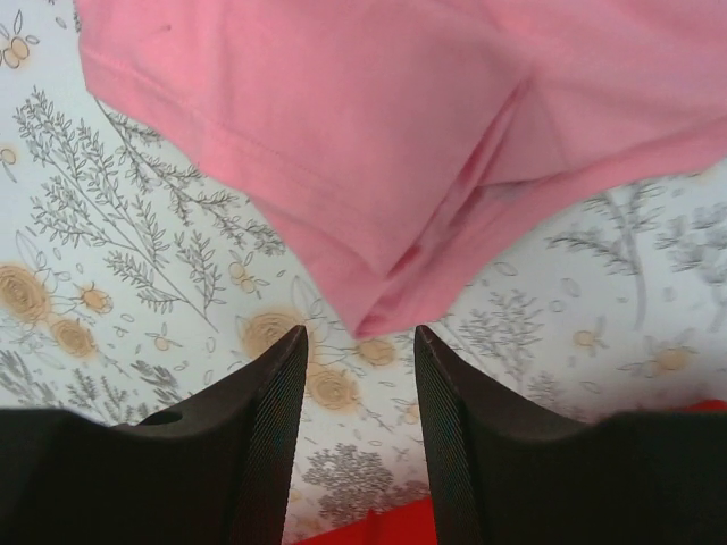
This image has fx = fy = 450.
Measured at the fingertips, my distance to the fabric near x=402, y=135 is 0.094 meters.
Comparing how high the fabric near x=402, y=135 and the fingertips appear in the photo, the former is higher.
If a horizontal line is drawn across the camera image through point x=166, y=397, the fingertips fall above it.
